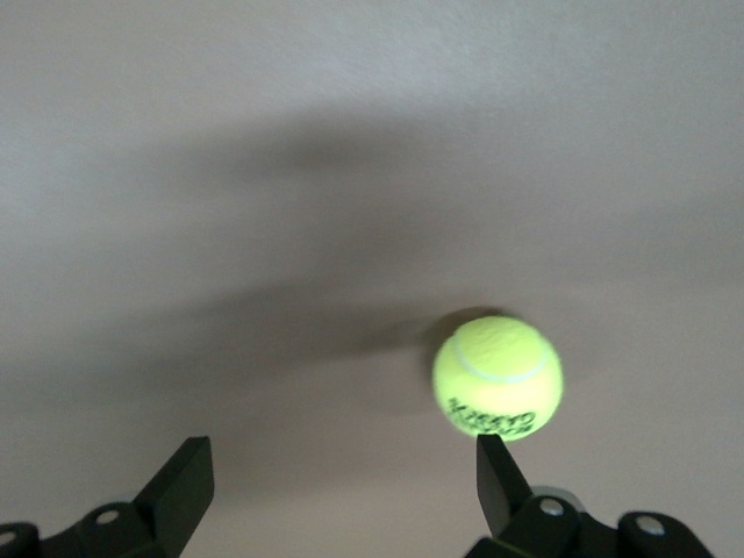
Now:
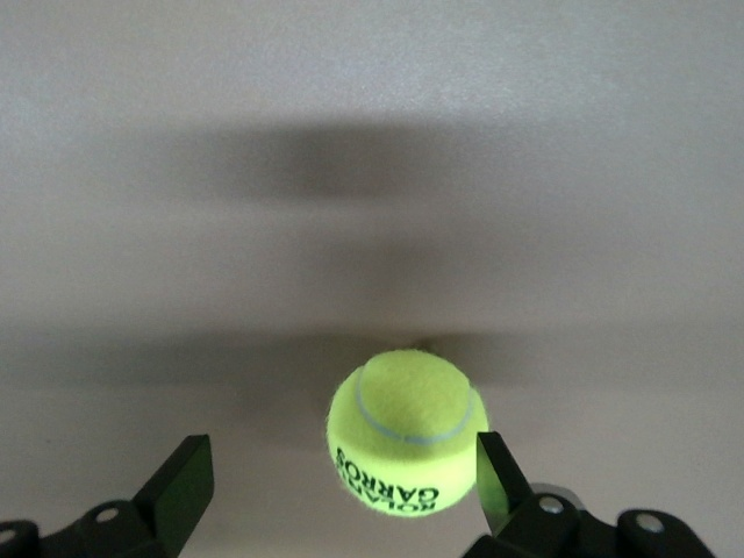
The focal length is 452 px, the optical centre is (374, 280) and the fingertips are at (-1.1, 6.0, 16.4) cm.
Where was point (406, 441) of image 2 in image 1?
[506, 383]
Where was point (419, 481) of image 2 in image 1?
[520, 409]
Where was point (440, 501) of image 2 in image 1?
[536, 422]
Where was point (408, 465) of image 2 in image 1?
[510, 399]
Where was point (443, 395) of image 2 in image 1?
[523, 346]
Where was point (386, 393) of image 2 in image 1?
[482, 351]
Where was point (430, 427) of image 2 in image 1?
[519, 370]
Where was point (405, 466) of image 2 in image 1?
[508, 400]
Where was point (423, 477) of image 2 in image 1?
[522, 405]
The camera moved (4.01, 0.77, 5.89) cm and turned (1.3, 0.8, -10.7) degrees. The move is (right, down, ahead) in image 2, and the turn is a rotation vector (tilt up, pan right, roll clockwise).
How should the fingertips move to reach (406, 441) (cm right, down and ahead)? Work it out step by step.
In image 1: (506, 383)
Lens distortion: small
Without the rotation = (506, 383) rotated by (-1.3, -0.8, 10.7) degrees = (478, 416)
Parallax in x = 478 - 406 = 72 px
Pixels from centre = 478 - 374 = 104 px
Depth = (focal length × move right - pixels from centre × move ahead) / parallax = (452 × 4.01 - 104 × 5.89) / 72 = (1812.52 - 612.56) / 72 = 1199.96 / 72 = 16.7 cm
Right of the camera = (x - centre x) × depth / focal length = (406 - 374) × 16.7 / 452 = 1.2 cm
Down from the camera = (y - centre y) × depth / focal length = (441 - 280) × 16.7 / 452 = 5.9 cm
From the fingertips = (right, down, depth) - fingertips = (1.2, 5.9, 16.7) - (-1.1, 6.0, 16.4) = (2.3, -0.1, 0.3) cm
Between the fingers? maybe
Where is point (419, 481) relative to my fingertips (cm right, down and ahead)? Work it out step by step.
In image 1: (520, 409)
Lens distortion: small
Without the rotation = (520, 409) rotated by (-1.3, -0.8, 10.7) degrees = (487, 444)
Parallax in x = 487 - 419 = 68 px
Pixels from centre = 487 - 374 = 113 px
Depth = (focal length × move right - pixels from centre × move ahead) / parallax = (452 × 4.01 - 113 × 5.89) / 68 = (1812.52 - 665.57) / 68 = 1146.95 / 68 = 16.9 cm
Right of the camera = (x - centre x) × depth / focal length = (419 - 374) × 16.9 / 452 = 1.7 cm
Down from the camera = (y - centre y) × depth / focal length = (481 - 280) × 16.9 / 452 = 7.5 cm
From the fingertips = (right, down, depth) - fingertips = (1.7, 7.5, 16.9) - (-1.1, 6.0, 16.4) = (2.8, 1.5, 0.5) cm
Between the fingers? maybe
